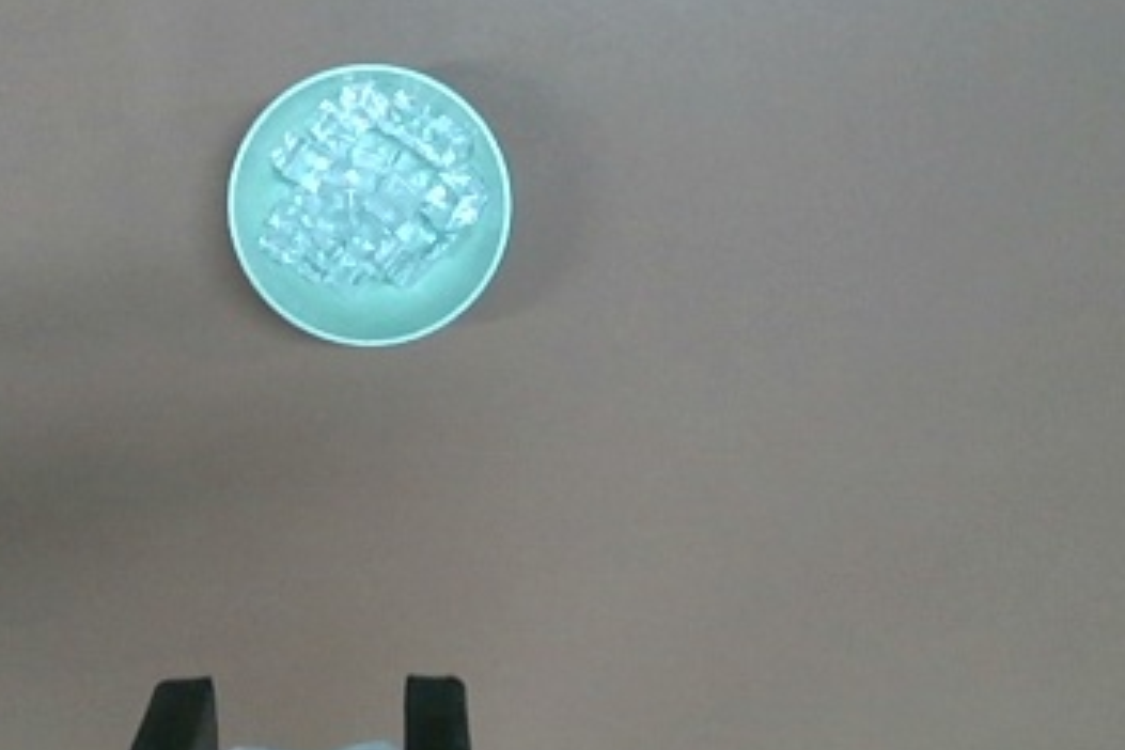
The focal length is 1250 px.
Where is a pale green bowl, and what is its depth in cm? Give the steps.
Pixel: (376, 312)
Edges: (229, 205), (511, 205)
Span in the image = 511 − 229 = 282 px
True span ≈ 13.6 cm
Distance from the camera = focal length × true span / span in the image = 1250 × 13.6 / 282 = 60.3 cm
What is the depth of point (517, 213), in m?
0.640
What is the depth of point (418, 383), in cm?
65.8
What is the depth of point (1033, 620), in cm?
67.7
